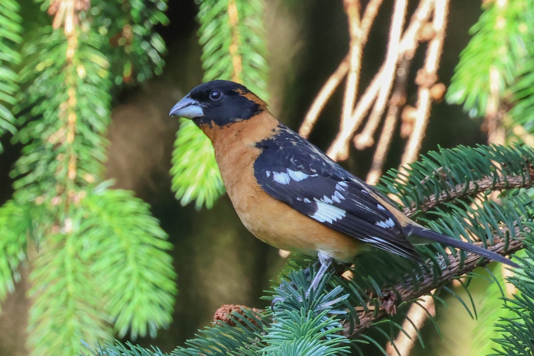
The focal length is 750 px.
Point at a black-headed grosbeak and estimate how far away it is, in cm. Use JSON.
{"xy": [297, 184], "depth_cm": 35.3}
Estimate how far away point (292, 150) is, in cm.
36.8
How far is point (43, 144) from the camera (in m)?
0.37
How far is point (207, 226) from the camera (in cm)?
52.6
